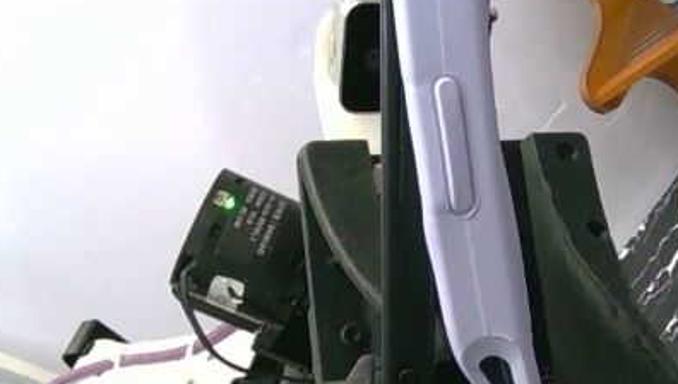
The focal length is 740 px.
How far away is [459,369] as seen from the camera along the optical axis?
0.11 metres

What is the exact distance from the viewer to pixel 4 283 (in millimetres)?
853

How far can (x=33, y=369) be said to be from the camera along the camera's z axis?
0.89 meters

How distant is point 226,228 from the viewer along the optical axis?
0.32 m

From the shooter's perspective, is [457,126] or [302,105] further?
[302,105]

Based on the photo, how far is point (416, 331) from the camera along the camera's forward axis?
111 millimetres

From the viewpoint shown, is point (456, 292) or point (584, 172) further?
point (584, 172)

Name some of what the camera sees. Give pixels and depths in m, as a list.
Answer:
- lilac case (454, 156): 0.102 m

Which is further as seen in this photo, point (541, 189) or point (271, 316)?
point (271, 316)

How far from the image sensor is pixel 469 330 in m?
0.10

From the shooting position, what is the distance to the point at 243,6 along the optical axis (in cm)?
74.1

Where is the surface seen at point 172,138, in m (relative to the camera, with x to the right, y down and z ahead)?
(-0.162, -0.051, 0.786)

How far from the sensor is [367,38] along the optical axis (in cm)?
26.3

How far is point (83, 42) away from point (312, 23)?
8.47 inches

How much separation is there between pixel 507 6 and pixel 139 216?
432mm

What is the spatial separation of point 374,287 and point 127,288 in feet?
2.25

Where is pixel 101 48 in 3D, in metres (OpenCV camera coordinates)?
(-0.218, -0.131, 0.762)

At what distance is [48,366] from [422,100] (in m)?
0.88
